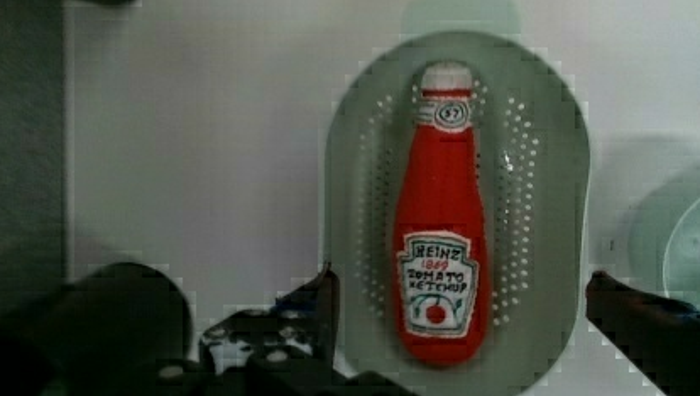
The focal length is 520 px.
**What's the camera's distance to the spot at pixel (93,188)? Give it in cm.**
37.2 cm

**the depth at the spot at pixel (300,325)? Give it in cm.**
11.9 cm

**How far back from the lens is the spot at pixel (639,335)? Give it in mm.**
140 mm

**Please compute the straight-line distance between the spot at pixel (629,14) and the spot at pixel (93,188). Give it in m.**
0.389 m

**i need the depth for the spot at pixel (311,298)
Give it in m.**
0.133 m

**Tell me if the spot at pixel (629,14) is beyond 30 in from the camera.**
no

